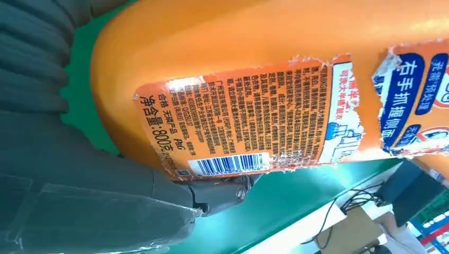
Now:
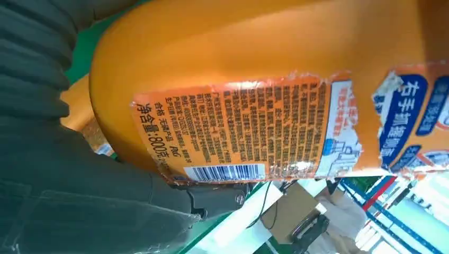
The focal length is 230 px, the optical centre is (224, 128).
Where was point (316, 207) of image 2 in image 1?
[378, 237]
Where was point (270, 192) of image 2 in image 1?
[332, 213]
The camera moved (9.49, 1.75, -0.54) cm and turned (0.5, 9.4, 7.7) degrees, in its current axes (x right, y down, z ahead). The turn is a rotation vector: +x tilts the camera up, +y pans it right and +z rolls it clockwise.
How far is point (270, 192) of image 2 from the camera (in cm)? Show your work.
Match in image 1: (332, 213)
Lens distortion: small
Without the rotation = (332, 213) rotated by (-0.5, -9.4, -7.7) degrees = (299, 198)
Disparity in x = 299 - 270 = 29 px
Pixels from centre = 299 - 224 = 75 px
Depth = (focal length * move right - pixels from centre * move ahead) / disparity = (230 * 9.49 - 75 * (-0.54)) / 29 = (2182.7 - (-40.5)) / 29 = 2223.2 / 29 = 76.7 cm
